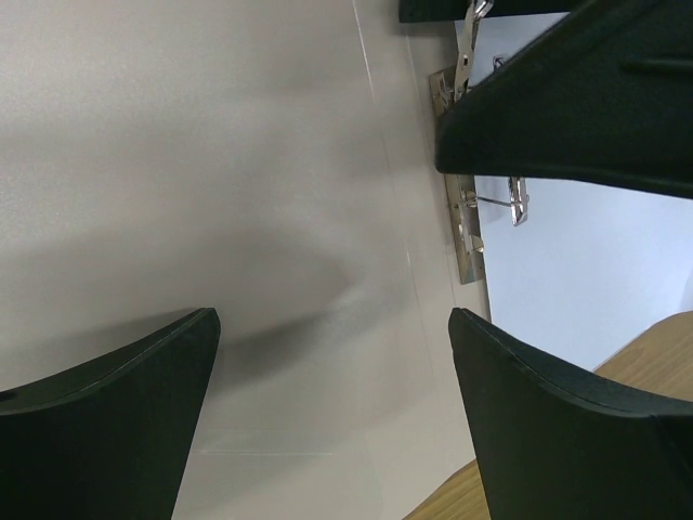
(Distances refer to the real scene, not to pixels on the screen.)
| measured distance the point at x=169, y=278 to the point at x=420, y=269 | 4 inches. |
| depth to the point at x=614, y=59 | 3 inches. |
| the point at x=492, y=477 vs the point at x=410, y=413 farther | The point at x=410, y=413. |
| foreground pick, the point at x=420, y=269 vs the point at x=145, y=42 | The point at x=145, y=42. |
